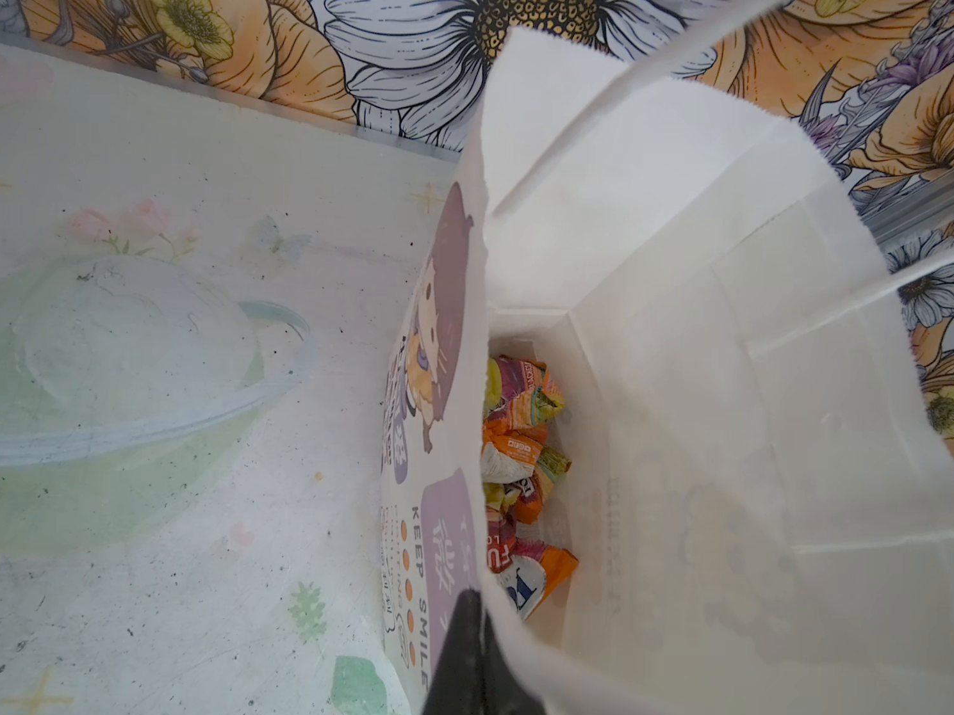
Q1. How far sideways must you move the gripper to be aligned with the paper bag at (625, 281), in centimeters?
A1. right by 8.5 centimeters

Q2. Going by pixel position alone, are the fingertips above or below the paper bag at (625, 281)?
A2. below

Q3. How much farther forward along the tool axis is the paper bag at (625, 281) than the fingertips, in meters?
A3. 0.184 meters

